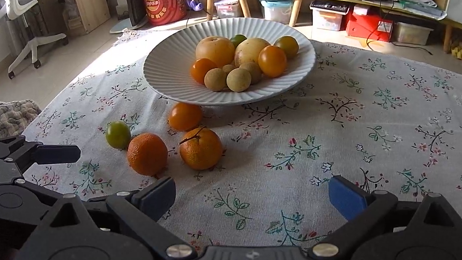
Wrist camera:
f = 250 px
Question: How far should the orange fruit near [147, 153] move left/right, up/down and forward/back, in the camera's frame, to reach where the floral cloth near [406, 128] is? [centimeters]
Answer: right: 25.8, then up: 2.0, then forward: 3.8

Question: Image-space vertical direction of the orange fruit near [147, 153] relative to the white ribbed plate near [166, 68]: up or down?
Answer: down

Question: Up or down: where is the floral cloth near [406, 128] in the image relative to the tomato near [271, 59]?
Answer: down

